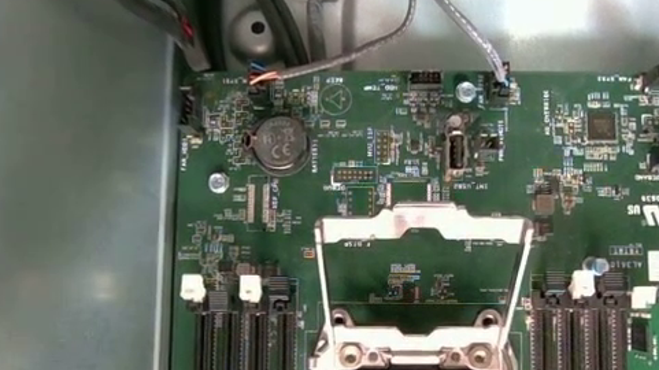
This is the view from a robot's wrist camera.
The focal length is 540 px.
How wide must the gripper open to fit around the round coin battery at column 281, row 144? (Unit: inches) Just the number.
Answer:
0.9
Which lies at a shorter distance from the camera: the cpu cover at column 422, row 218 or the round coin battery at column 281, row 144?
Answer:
cpu cover
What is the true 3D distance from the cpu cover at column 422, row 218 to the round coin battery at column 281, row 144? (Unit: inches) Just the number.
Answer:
3.1
